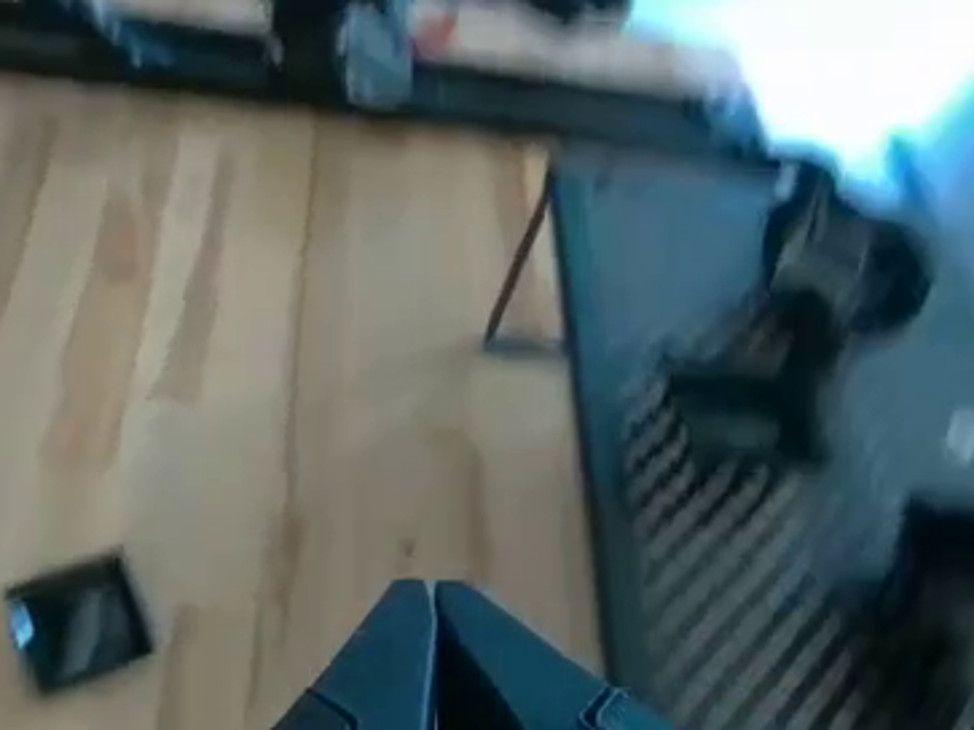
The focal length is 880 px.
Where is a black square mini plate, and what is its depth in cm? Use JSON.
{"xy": [79, 618], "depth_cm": 44.6}
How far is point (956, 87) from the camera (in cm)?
249.3
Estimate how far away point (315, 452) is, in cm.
52.7
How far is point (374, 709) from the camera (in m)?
0.07
